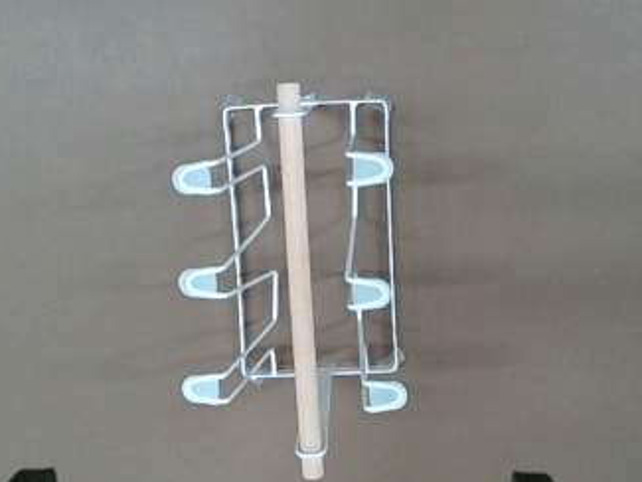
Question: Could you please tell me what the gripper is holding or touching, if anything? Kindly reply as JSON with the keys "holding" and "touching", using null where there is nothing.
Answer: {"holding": null, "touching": null}

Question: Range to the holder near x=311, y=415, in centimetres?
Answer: approx. 48.4 cm

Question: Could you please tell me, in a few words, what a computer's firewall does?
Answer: Filters network traffic

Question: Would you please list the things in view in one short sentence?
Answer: There is a white wire rack with pale-tipped hooks, a light wooden rod, a brown surface and two dark tips at the bottom edge.

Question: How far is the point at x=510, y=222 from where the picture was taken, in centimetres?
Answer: approx. 63.4 cm

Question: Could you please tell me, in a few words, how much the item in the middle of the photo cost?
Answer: Can't tell from the photo.

